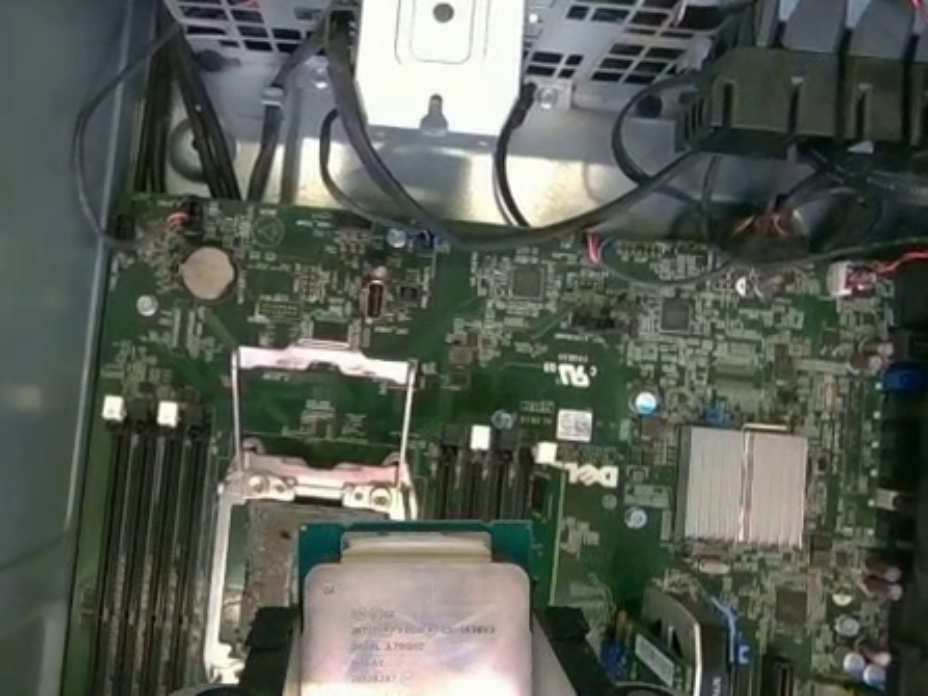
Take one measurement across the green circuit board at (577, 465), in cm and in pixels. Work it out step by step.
True size ≈ 30.1 cm
Edges: (89, 454), (876, 473)
Apparent size = sqrt((876 - 89)^2 + (473 - 454)^2) = 787 px
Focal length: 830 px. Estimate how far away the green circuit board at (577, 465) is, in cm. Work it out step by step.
Depth = focal length * true size / apparent size = 830 * 30.1 / 787 = 31.7 cm
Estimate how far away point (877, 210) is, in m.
0.309
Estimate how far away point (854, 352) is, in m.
0.315
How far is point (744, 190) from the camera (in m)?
0.317
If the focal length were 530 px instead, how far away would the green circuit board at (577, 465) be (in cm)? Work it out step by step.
Depth = focal length * true size / apparent size = 530 * 30.1 / 787 = 20.3 cm
